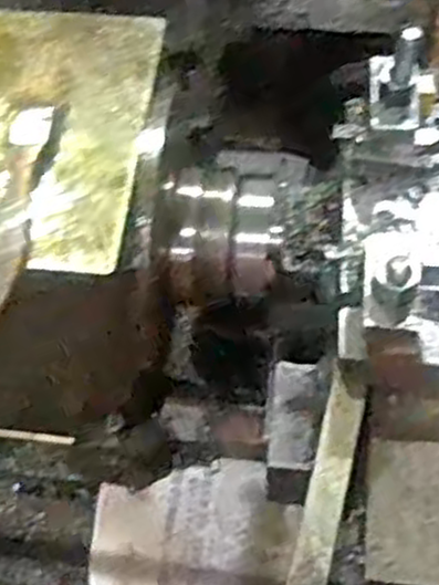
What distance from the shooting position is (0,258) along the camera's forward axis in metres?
0.353

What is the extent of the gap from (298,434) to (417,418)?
6.6 centimetres

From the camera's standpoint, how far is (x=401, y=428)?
1.542 feet

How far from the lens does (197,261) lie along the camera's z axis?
43.1 cm

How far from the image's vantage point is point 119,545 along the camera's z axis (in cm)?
57.4

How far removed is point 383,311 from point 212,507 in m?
0.234

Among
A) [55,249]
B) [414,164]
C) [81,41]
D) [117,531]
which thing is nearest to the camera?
[55,249]

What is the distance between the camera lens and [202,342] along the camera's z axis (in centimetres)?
52.6

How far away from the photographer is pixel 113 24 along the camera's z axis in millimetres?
430

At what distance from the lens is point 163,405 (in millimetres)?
514

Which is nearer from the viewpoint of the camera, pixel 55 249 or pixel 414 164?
pixel 55 249

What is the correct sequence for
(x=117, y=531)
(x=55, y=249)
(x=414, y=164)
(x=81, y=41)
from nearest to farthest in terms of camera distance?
1. (x=55, y=249)
2. (x=81, y=41)
3. (x=414, y=164)
4. (x=117, y=531)

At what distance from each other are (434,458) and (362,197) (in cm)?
15.2

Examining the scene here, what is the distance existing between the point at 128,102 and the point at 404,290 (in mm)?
156

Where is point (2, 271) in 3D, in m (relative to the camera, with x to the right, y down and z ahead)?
(-0.090, -0.009, 0.348)

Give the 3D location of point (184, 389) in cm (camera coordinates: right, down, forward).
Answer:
(-2.2, 5.9, 51.8)

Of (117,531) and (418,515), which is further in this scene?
(117,531)

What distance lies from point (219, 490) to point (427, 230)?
22.7 cm

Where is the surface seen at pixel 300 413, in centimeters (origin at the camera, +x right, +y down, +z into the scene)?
(4.6, 6.9, 49.2)

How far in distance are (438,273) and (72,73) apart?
214 millimetres

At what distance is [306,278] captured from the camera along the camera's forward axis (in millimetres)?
541

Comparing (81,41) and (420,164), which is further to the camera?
(420,164)

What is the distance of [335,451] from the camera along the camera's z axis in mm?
442
